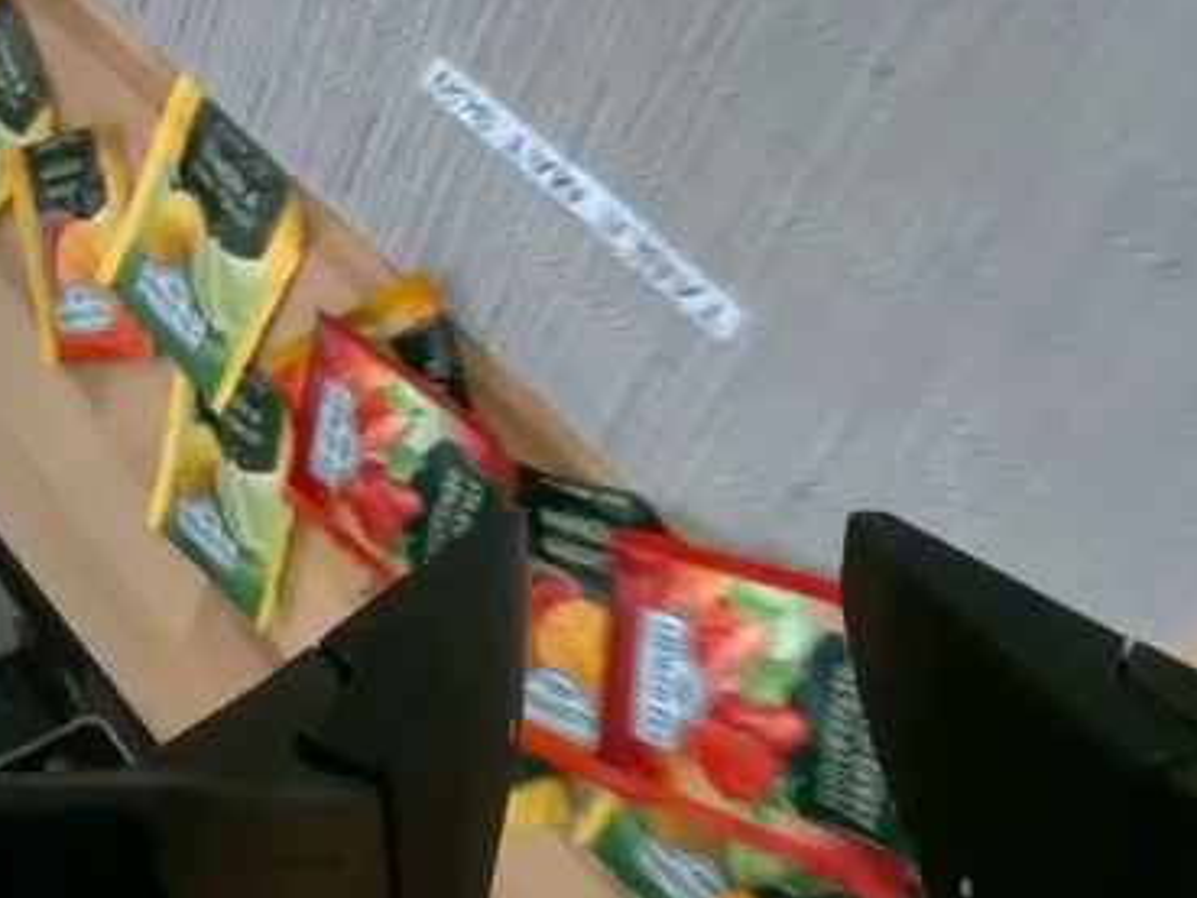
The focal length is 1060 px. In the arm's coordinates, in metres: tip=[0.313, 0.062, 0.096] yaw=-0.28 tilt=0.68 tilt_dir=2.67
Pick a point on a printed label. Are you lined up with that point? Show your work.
Printed label: pixel (465, 98)
Spot straight below the gripper: (1028, 369)
Error right in the image ≈ -0.131 m
Error up in the image ≈ 0.048 m
Image right, in the arm's axes = (cos(yaw), sin(yaw)) = (cos(-0.28), sin(-0.28)) = (0.961, -0.276)
Image up, in the arm's axes = (-sin(yaw), cos(yaw)) = (0.276, 0.961)
Move = error right * image right + error up * image up = -0.131 * (0.961, -0.276) + 0.048 * (0.276, 0.961) = (-0.113, 0.082) m
New position = tip + move = (0.313, 0.062) + (-0.113, 0.082) = (0.200, 0.144) m
Length of the move = sqrt((-0.113)^2 + 0.082^2) = 0.140 m
Lined up (within 0.02 m)? 0.140 >= 0.02, so no
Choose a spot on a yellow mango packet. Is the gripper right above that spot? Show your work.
Yellow mango packet: pixel (218, 510)
Spot straight below the gripper: (1028, 369)
Error right in the image ≈ -0.236 m
Error up in the image ≈ -0.078 m
Image right, in the arm's axes = (cos(yaw), sin(yaw)) = (cos(-0.28), sin(-0.28)) = (0.961, -0.276)
Image up, in the arm's axes = (-sin(yaw), cos(yaw)) = (0.276, 0.961)
Move = error right * image right + error up * image up = -0.236 * (0.961, -0.276) + (-0.078) * (0.276, 0.961) = (-0.248, -0.010) m
New position = tip + move = (0.313, 0.062) + (-0.248, -0.010) = (0.065, 0.052) m
Length of the move = sqrt((-0.248)^2 + (-0.010)^2) = 0.248 m
Lined up (within 0.02 m)? 0.248 >= 0.02, so no
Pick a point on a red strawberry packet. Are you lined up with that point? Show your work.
Red strawberry packet: pixel (400, 471)
Spot straight below the gripper: (1028, 369)
Error right in the image ≈ -0.146 m
Error up in the image ≈ -0.045 m
Image right, in the arm's axes = (cos(yaw), sin(yaw)) = (cos(-0.28), sin(-0.28)) = (0.961, -0.276)
Image up, in the arm's axes = (-sin(yaw), cos(yaw)) = (0.276, 0.961)
Move = error right * image right + error up * image up = -0.146 * (0.961, -0.276) + (-0.045) * (0.276, 0.961) = (-0.153, -0.003) m
New position = tip + move = (0.313, 0.062) + (-0.153, -0.003) = (0.160, 0.059) m
Length of the move = sqrt((-0.153)^2 + (-0.003)^2) = 0.153 m
Lined up (within 0.02 m)? 0.153 >= 0.02, so no
